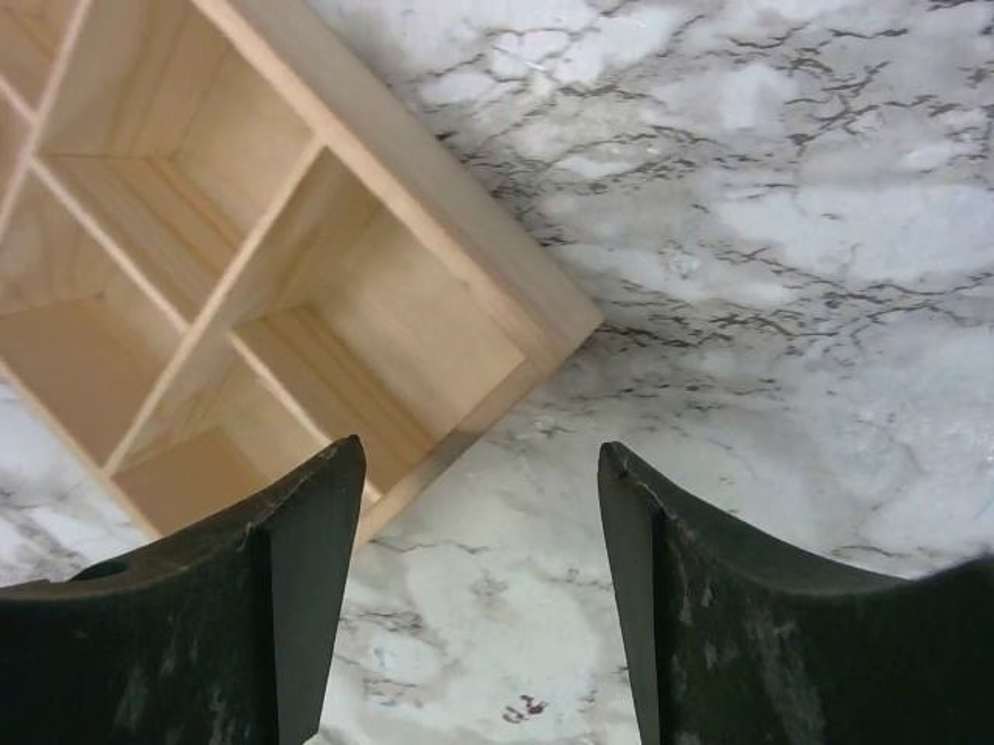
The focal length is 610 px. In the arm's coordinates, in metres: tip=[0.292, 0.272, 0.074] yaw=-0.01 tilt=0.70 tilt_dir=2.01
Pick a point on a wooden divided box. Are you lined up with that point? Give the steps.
Wooden divided box: at (257, 272)
Where the gripper would land, going straight down: (547, 393)
Gap right in the image ≈ -0.074 m
Gap up in the image ≈ 0.043 m
Image right, in the arm's axes = (cos(yaw), sin(yaw)) = (cos(-0.01), sin(-0.01)) = (1.000, -0.010)
Image up, in the arm's axes = (-sin(yaw), cos(yaw)) = (0.010, 1.000)
Move = gap right × image right + gap up × image up = -0.074 × (1.000, -0.010) + 0.043 × (0.010, 1.000) = (-0.074, 0.044) m
New position = tip + move = (0.292, 0.272) + (-0.074, 0.044) = (0.218, 0.316) m
Distance to move = √((-0.074)² + 0.044²) = 0.086 m
Lined up (within 0.02 m)? 0.086 ≥ 0.02, so no
